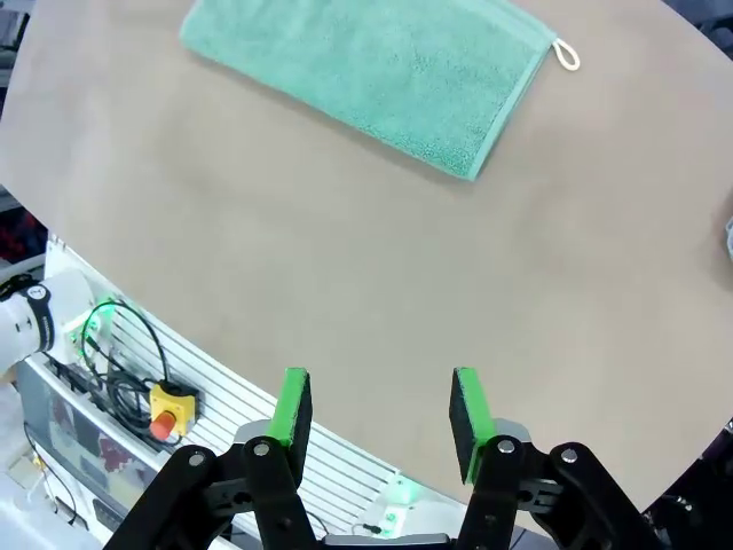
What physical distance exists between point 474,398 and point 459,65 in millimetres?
313

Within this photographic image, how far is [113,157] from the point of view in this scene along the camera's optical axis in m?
0.442

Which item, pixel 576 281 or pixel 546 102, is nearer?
pixel 546 102

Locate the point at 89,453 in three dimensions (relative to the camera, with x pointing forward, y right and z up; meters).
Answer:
(0.779, -0.670, -0.404)

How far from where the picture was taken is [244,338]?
0.467 m

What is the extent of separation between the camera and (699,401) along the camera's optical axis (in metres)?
0.359

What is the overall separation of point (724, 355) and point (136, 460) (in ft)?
3.309

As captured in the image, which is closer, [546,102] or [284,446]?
[284,446]

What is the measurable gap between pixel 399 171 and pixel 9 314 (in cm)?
66.8

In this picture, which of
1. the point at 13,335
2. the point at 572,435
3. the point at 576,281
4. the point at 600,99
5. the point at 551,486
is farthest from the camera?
the point at 13,335

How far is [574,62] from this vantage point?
12.05 inches

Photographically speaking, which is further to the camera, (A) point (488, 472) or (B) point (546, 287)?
(B) point (546, 287)

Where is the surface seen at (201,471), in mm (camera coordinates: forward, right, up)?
(91, -42, -47)

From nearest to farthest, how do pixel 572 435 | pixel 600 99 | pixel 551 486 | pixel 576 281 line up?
pixel 551 486, pixel 600 99, pixel 576 281, pixel 572 435

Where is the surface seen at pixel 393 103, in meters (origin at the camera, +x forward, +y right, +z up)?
(0.354, 0.023, 0.165)

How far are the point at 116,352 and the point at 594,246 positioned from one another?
2.731 ft

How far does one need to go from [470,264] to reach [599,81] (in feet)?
0.708

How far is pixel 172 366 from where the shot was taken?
69.6 cm

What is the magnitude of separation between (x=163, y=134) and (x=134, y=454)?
656mm

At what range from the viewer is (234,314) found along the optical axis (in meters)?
0.461

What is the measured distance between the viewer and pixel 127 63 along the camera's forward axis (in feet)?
1.317

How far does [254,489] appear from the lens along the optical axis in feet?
0.284

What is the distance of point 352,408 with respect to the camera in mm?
460
